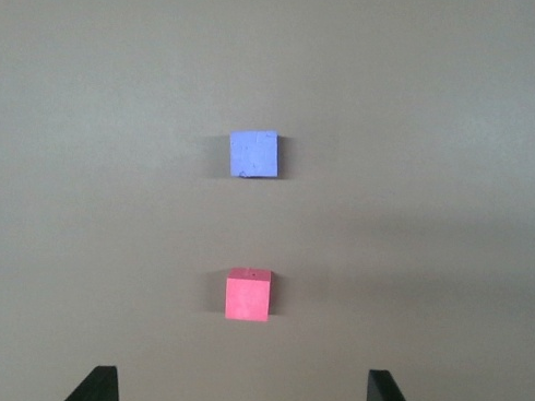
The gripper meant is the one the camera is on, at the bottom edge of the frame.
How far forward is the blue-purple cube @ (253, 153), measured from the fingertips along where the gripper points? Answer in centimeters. 40.8 centimeters
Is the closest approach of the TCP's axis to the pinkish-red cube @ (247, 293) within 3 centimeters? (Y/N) N
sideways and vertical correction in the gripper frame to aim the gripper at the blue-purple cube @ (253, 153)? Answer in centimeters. 1.2 centimeters left, 13.3 centimeters up
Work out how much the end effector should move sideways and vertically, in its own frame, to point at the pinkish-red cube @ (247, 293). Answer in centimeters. 2.2 centimeters left, 5.7 centimeters down
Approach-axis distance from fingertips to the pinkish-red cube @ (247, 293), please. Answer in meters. 0.420 meters
